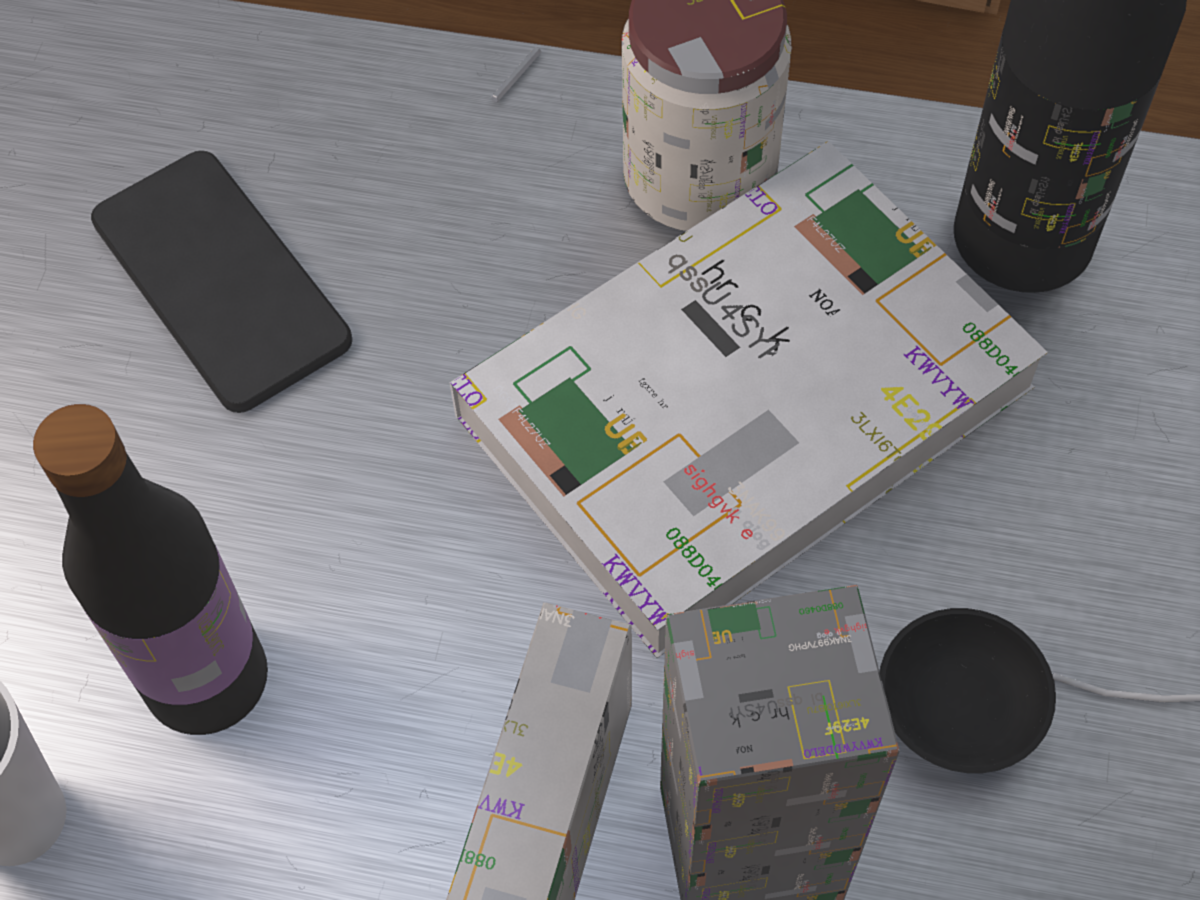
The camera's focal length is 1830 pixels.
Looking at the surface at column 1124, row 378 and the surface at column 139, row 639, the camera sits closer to the surface at column 139, row 639.
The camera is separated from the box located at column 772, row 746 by 63.9 centimeters.
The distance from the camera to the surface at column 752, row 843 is 70.9 centimeters.
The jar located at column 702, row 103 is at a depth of 89.2 centimeters.
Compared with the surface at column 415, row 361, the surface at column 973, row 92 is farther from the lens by 99.9 centimeters.
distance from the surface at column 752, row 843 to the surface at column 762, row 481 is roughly 21.8 centimeters
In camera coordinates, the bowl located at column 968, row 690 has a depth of 85.6 centimeters.
